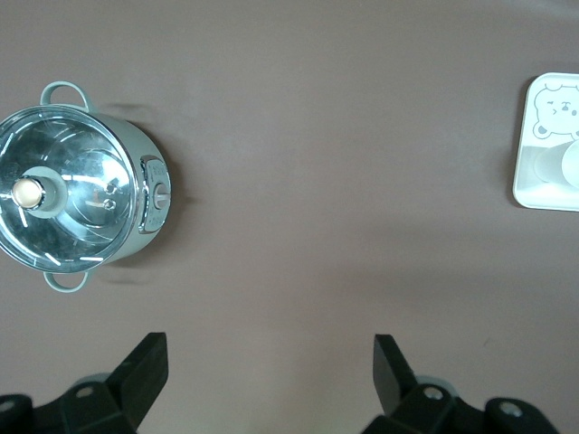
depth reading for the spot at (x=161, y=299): 653 mm
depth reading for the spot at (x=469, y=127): 591 mm
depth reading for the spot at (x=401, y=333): 639 mm
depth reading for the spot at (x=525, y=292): 619 mm
